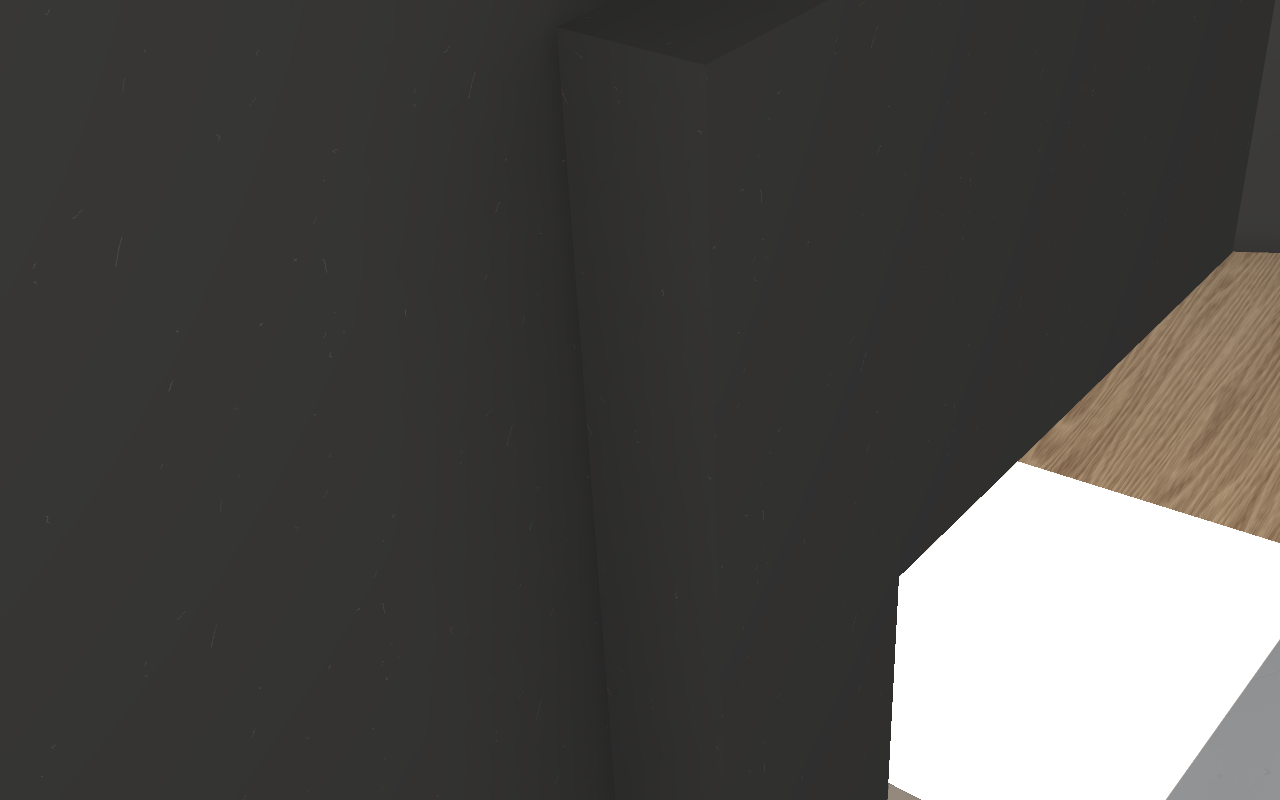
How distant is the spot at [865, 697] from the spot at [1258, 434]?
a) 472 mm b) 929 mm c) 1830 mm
c
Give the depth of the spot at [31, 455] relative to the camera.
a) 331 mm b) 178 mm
b
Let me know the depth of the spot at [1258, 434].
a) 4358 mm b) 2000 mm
b
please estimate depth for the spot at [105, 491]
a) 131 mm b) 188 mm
b
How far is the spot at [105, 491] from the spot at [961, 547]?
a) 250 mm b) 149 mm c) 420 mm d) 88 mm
c
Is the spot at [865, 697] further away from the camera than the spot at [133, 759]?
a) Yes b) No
a
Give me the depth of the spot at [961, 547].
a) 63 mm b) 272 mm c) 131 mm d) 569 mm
d
